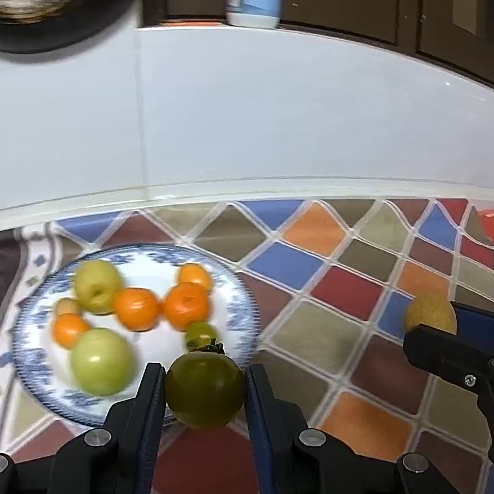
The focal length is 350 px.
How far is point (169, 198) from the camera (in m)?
0.401
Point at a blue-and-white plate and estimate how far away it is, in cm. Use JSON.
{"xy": [144, 265], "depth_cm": 35.7}
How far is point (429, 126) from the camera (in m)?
0.388
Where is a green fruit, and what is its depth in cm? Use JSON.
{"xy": [103, 361], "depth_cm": 22.6}
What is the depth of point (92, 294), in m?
0.286
